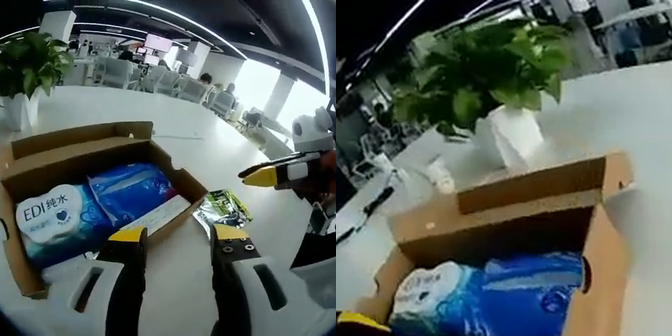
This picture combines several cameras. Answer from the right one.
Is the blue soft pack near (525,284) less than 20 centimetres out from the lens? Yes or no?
No
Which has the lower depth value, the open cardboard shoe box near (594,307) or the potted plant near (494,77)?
The open cardboard shoe box, I think.
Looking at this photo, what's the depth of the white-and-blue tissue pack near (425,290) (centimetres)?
Around 33.2 centimetres.
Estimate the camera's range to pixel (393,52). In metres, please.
6.201 metres or so.
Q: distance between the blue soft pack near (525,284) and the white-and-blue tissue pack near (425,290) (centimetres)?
roughly 12.9 centimetres
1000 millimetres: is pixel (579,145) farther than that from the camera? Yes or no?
No
